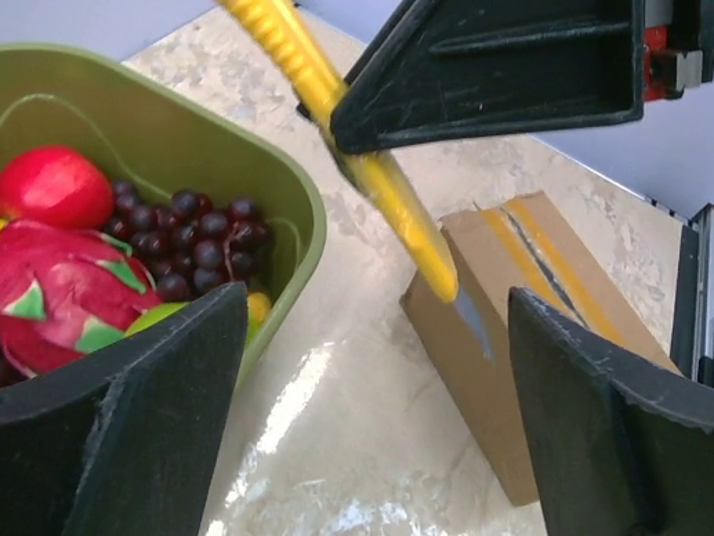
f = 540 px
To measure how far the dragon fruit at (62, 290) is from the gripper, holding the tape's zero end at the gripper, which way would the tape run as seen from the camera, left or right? left
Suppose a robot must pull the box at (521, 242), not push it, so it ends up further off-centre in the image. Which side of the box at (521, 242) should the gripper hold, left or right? right
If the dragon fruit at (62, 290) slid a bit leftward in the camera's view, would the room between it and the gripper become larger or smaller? larger
